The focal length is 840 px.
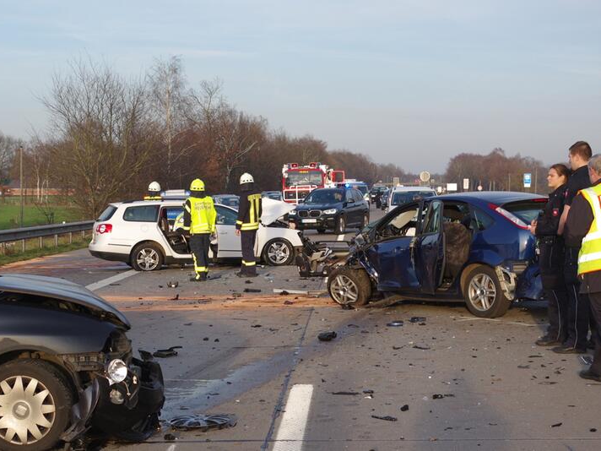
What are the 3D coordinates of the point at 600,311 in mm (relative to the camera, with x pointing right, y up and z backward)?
(2503, -715, -7092)

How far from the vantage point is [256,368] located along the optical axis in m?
8.15

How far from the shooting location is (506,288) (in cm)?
1018

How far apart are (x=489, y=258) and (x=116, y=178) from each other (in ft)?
93.4

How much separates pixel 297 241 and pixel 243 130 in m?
59.4

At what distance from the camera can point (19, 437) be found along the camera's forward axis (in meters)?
5.32

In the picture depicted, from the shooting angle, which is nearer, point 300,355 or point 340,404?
point 340,404

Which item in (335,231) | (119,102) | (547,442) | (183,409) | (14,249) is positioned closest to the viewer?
(547,442)

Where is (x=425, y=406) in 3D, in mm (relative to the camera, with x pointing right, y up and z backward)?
(973, -1408, -6555)

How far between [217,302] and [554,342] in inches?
227

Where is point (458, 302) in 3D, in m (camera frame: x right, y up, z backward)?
(2.31, -1.13, -12.33)

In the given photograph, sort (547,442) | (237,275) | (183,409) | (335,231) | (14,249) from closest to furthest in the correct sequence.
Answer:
1. (547,442)
2. (183,409)
3. (237,275)
4. (14,249)
5. (335,231)

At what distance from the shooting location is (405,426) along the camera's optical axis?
19.6 ft

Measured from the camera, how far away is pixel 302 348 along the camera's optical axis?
30.1ft

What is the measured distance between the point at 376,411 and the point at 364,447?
0.93 metres

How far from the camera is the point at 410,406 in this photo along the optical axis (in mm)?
6563

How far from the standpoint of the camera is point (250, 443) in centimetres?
560

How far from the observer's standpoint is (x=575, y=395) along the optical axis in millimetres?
6886

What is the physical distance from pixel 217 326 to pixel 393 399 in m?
4.36

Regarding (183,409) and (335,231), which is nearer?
(183,409)

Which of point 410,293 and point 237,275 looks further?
point 237,275

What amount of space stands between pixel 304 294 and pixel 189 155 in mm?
38905

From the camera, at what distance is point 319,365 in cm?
825
